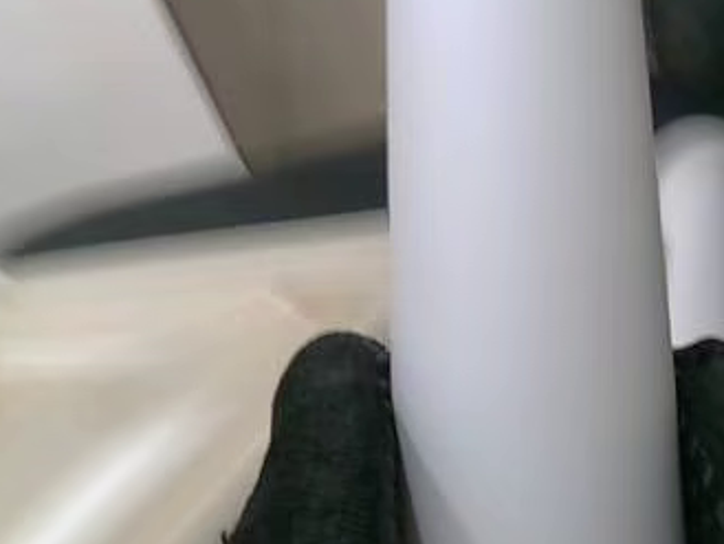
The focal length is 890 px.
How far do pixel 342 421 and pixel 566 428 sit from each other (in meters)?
0.02

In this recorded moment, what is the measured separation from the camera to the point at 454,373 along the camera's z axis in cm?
7.8

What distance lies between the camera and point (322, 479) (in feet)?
0.23

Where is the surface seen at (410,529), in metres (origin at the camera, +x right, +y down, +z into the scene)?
(0.004, 0.023, 0.076)

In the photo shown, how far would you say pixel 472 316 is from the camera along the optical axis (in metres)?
0.08

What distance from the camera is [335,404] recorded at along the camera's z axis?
0.255 ft

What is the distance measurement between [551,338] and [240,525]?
0.03 metres

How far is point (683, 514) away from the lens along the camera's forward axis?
0.07 meters

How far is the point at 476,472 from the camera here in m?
0.07

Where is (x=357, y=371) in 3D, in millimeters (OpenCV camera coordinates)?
(0, 9, 83)

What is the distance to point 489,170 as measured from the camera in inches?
3.25

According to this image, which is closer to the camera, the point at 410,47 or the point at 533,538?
the point at 533,538

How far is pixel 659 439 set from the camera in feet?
0.25

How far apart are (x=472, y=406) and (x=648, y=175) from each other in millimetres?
30

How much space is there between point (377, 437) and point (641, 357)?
0.03m

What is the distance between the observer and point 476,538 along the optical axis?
0.07m

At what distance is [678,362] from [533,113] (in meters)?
0.03

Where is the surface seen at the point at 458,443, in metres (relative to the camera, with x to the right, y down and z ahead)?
(0.008, 0.015, 0.075)
